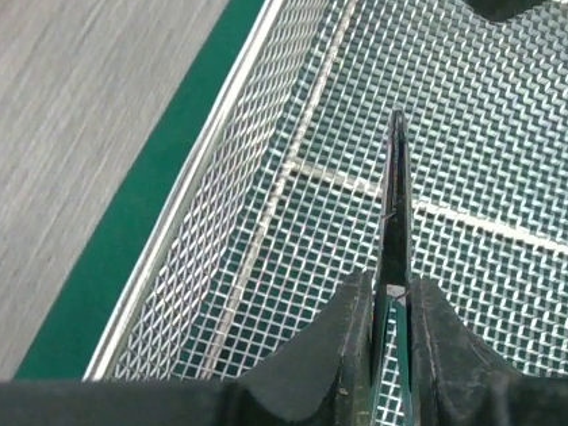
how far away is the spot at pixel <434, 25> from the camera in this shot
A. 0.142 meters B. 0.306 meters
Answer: B. 0.306 meters
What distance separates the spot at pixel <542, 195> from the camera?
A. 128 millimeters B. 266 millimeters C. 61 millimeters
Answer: B. 266 millimeters
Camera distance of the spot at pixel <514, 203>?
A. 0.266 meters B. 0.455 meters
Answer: A. 0.266 meters
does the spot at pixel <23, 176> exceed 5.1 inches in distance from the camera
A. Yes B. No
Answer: A. Yes
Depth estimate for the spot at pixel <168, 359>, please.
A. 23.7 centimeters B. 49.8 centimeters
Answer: A. 23.7 centimeters
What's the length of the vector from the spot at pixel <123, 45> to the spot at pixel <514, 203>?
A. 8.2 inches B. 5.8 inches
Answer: A. 8.2 inches
